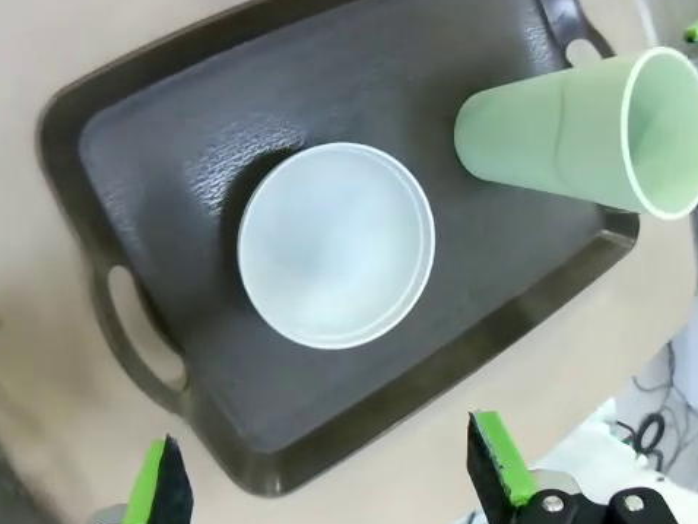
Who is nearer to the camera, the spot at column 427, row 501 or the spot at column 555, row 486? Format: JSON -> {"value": "spot at column 555, row 486"}
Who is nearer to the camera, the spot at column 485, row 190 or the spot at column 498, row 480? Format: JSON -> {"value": "spot at column 498, row 480"}
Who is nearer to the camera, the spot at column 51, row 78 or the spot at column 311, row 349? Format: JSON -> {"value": "spot at column 51, row 78"}
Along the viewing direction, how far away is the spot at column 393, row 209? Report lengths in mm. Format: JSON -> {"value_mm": 319}
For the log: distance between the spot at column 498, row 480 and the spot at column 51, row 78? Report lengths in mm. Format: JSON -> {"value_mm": 302}
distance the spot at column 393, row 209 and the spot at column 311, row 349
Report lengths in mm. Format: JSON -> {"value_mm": 109}
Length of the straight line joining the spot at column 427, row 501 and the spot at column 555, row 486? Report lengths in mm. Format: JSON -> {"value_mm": 359}
